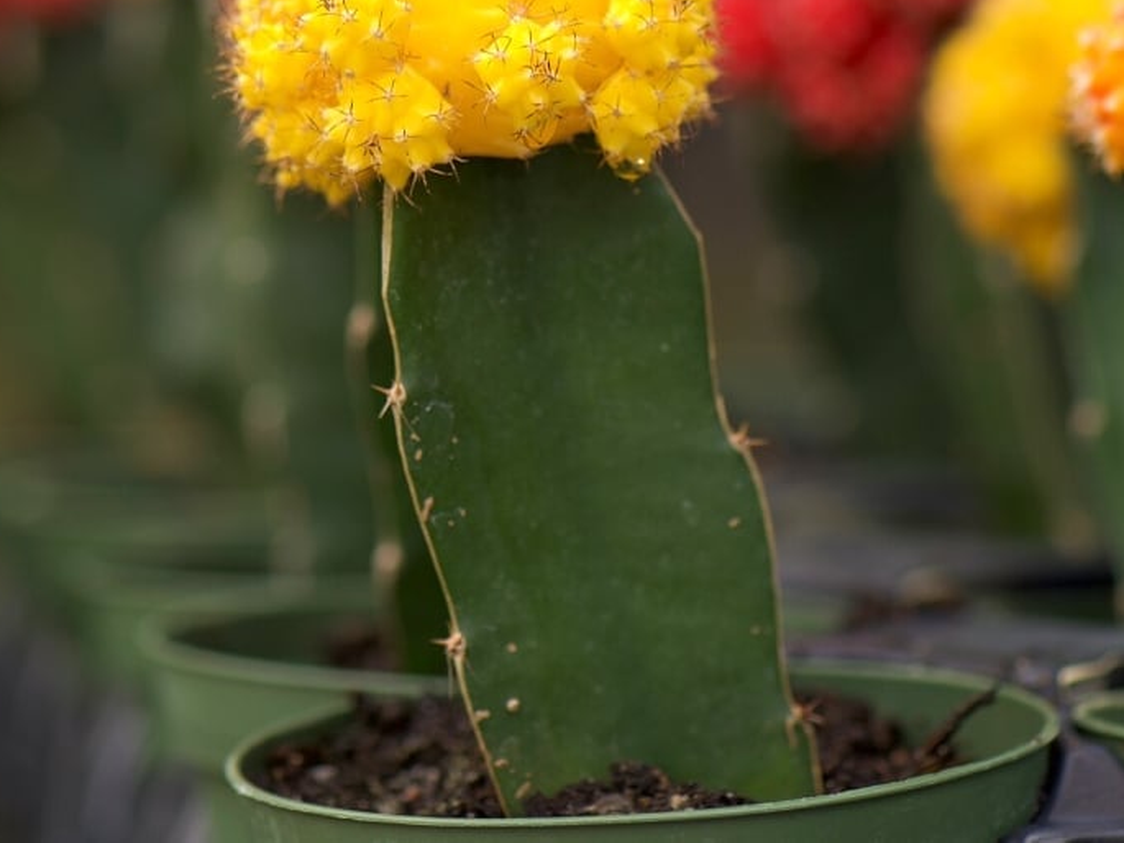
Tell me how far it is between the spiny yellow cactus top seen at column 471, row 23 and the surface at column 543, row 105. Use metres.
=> Approximately 0.010 metres.
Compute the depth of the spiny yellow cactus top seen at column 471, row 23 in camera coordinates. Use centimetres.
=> 31.5 centimetres, roughly.
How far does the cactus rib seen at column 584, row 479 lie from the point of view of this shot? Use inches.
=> I'd estimate 13.0 inches.
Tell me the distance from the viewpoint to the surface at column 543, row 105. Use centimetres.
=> Roughly 31.4 centimetres from the viewpoint.
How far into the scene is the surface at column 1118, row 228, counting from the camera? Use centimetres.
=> It's about 41.5 centimetres away.
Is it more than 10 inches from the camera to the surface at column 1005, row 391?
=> yes
